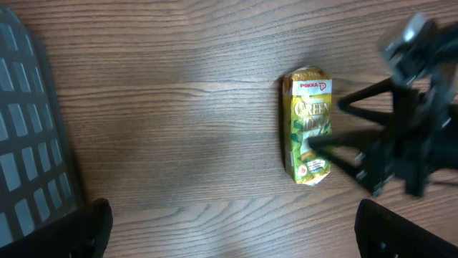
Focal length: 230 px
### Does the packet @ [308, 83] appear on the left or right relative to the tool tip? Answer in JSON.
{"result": "right"}

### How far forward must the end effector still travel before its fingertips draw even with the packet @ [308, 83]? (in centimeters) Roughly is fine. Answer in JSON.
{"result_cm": 19}

